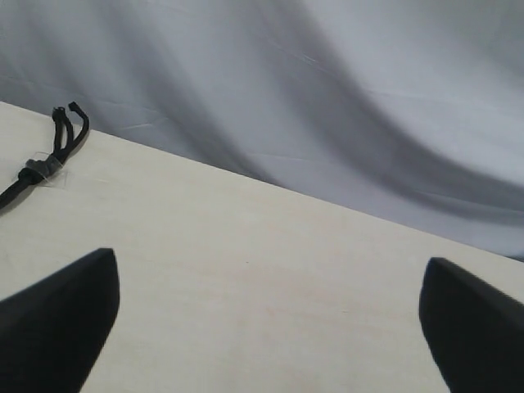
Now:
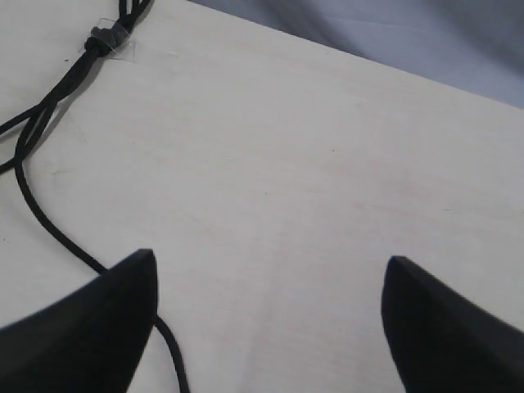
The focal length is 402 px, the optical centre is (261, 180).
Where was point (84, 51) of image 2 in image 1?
[17, 179]
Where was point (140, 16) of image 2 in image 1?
[73, 150]
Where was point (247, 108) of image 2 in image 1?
[169, 227]
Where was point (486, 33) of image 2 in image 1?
[373, 166]
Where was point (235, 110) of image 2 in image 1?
[157, 229]
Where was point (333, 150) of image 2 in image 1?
[246, 261]
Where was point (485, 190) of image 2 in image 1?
[376, 293]
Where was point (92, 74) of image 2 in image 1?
[22, 199]
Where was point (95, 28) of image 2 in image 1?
[30, 160]
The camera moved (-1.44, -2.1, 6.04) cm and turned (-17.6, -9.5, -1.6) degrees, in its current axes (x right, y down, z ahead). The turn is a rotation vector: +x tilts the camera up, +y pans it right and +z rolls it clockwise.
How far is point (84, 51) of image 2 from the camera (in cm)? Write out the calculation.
Same point in image 1: (17, 179)
Lens distortion: small
With the camera's turn undone = (17, 179) rotated by (17.6, 9.5, 1.6) degrees = (93, 51)
Shift in x = 93 - 84 = 9 px, too small to triangulate
Depth by eye ~ 45.0 cm
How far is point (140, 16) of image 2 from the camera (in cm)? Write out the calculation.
Same point in image 1: (73, 150)
Lens distortion: small
With the camera's turn undone = (73, 150) rotated by (17.6, 9.5, 1.6) degrees = (142, 20)
Shift in y = 20 - 16 = 4 px, too small to triangulate
Depth by eye ~ 49.3 cm
